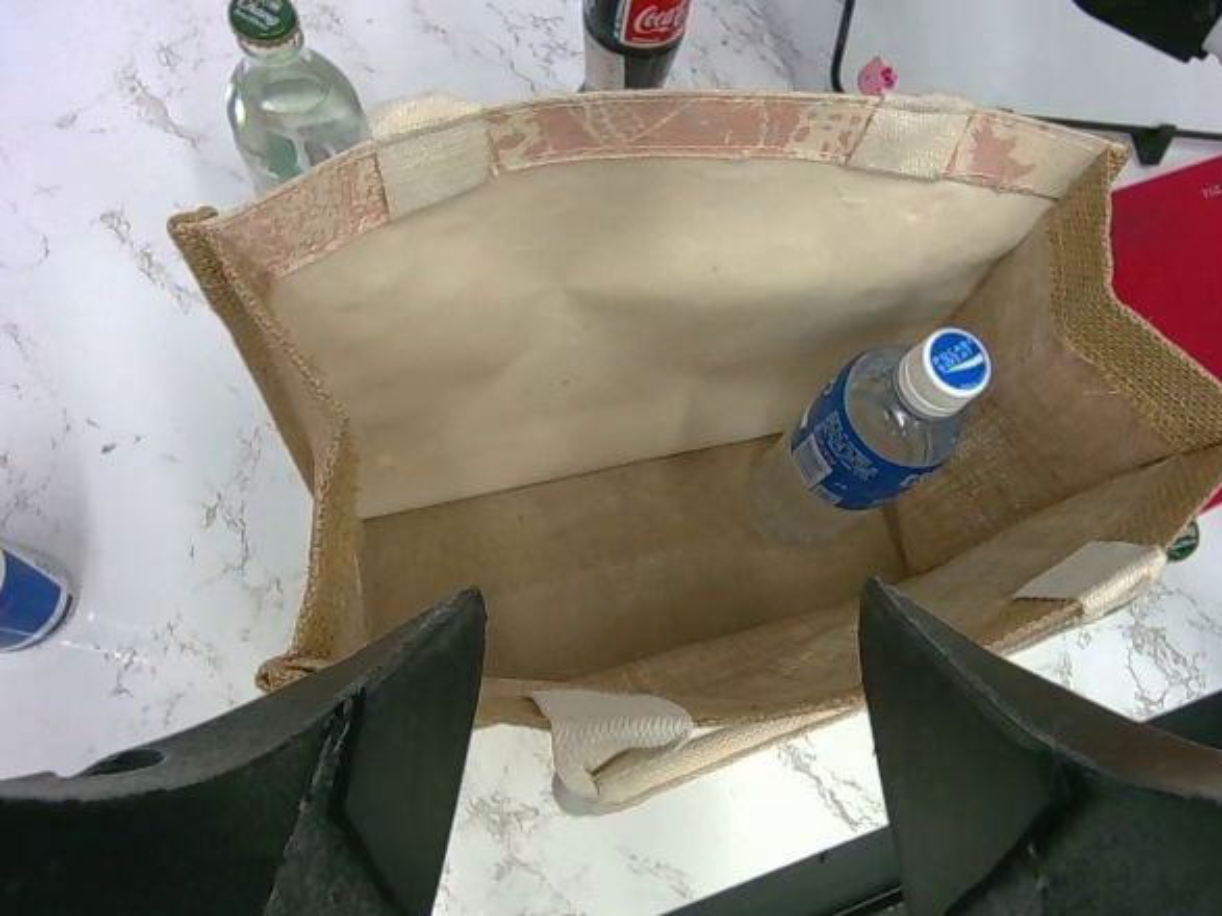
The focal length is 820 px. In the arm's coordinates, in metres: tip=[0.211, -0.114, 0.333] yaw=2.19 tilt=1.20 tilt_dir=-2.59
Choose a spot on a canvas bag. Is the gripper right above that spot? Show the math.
Canvas bag: pixel (625, 313)
Going straight down, the gripper lands at: (563, 715)
Error right in the image ~ 0.014 m
Error up in the image ~ 0.174 m
Image right, in the arm's axes = (cos(yaw), sin(yaw)) = (cos(2.19), sin(2.19)) = (-0.580, 0.814)
Image up, in the arm's axes = (-sin(yaw), cos(yaw)) = (-0.814, -0.580)
Move = error right * image right + error up * image up = 0.014 * (-0.580, 0.814) + 0.174 * (-0.814, -0.580) = (-0.150, -0.090) m
Target = tip + move = (0.211, -0.114) + (-0.150, -0.090) = (0.061, -0.204) m
Distance to move = sqrt((-0.150)**2 + (-0.090)**2) = 0.175 m
Lined up (within 0.02 m)? 0.175 >= 0.02, so no
